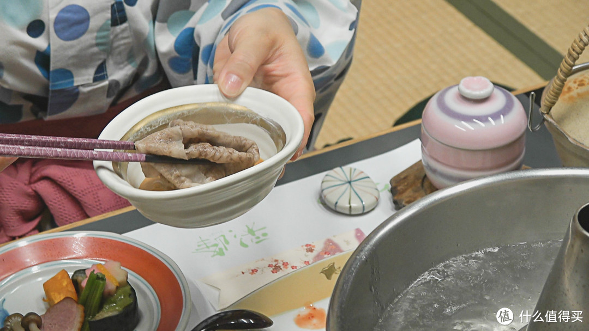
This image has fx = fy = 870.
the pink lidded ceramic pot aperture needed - 3 inches
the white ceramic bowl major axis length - 5 inches
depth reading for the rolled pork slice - 21 inches
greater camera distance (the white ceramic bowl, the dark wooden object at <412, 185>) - the dark wooden object
